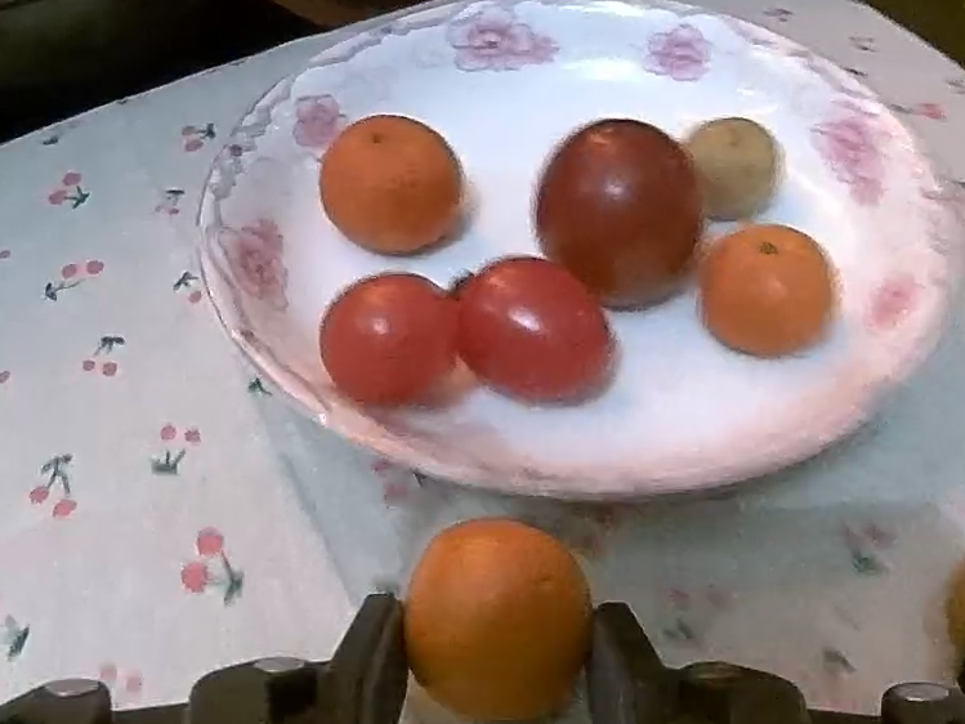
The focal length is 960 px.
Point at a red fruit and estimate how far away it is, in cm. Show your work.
Location: (536, 334)
Edges: (459, 329), (608, 329)
Size in pixels = 608 - 459 = 149 px
Real size ≈ 3.2 cm
Depth = focal length * real size / size in pixels = 960 * 3.2 / 149 = 20.6 cm
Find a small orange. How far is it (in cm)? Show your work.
Location: (385, 177)
Edges: (320, 184), (461, 184)
Size in pixels = 461 - 320 = 141 px
Real size ≈ 3.5 cm
Depth = focal length * real size / size in pixels = 960 * 3.5 / 141 = 23.8 cm
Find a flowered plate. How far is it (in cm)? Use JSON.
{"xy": [506, 77], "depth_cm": 27.9}
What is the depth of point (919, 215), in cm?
21.5
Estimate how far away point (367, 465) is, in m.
0.212
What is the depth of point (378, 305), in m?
0.189
